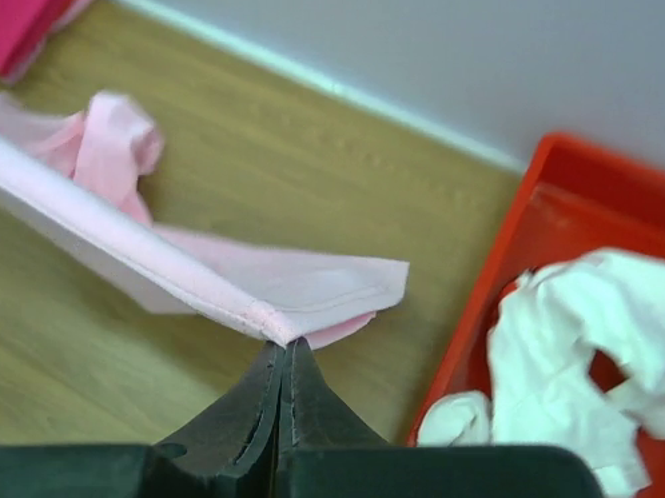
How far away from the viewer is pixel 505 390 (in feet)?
1.616

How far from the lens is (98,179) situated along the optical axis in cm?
61.4

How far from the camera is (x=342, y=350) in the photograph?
57.2 cm

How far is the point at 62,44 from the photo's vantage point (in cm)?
74.6

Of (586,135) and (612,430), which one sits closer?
(612,430)

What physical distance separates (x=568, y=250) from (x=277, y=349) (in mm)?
576

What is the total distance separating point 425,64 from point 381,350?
33.2 cm

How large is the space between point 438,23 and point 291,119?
0.713ft

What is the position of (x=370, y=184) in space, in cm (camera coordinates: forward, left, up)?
(65.9, -4.6, 7.8)

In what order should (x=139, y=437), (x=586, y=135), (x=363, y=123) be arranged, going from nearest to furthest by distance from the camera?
(x=139, y=437), (x=586, y=135), (x=363, y=123)

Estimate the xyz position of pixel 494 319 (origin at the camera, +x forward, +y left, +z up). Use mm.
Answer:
(563, -171, -75)

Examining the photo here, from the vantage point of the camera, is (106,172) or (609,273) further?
(106,172)

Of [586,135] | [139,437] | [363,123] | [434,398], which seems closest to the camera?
[434,398]

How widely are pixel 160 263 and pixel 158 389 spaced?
43.2 centimetres

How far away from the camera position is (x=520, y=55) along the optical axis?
559 millimetres

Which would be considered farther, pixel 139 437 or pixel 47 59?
pixel 47 59

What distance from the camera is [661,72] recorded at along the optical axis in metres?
0.506

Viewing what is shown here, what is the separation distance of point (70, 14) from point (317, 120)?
1.299ft

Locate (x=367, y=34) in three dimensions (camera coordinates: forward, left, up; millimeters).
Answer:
(630, -40, 249)

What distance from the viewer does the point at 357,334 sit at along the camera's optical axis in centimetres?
58.0

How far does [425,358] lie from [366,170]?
0.243 m

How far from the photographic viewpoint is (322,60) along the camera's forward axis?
70.4 cm

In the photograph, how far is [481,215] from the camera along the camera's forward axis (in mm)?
643
